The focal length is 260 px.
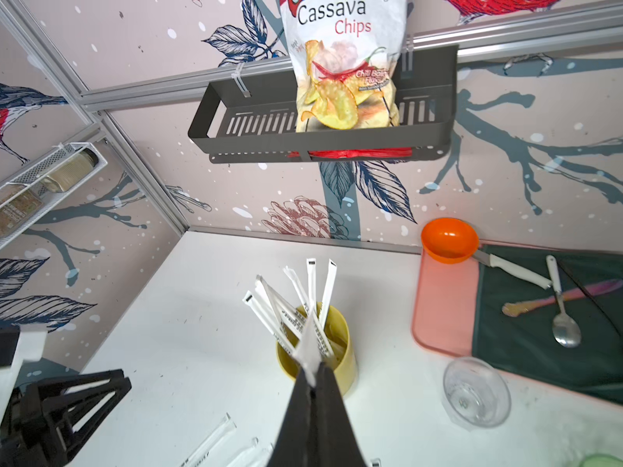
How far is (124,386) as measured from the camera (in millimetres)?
328

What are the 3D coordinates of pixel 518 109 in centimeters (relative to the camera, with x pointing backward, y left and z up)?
(-42.9, -34.3, 19.2)

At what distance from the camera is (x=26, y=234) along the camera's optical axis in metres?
0.579

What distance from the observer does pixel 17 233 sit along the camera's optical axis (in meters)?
0.481

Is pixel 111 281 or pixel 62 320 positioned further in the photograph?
pixel 111 281

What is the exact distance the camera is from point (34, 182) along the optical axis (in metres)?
0.497

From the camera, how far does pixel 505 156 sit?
1.597 ft

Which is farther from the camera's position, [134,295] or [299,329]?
[134,295]

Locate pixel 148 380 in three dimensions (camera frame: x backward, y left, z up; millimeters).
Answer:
(-583, 361, -302)

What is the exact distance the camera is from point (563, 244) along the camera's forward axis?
0.563 m

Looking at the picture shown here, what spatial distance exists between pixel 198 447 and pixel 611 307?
0.777 meters

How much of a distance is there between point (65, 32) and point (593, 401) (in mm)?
1148

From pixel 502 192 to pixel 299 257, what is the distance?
479 millimetres

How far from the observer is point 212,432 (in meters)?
0.491

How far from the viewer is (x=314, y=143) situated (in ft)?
1.198

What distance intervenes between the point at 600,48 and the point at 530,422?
20.04 inches

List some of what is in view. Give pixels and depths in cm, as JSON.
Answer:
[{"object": "table", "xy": [201, 323], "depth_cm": 64.8}]

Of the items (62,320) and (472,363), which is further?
(62,320)
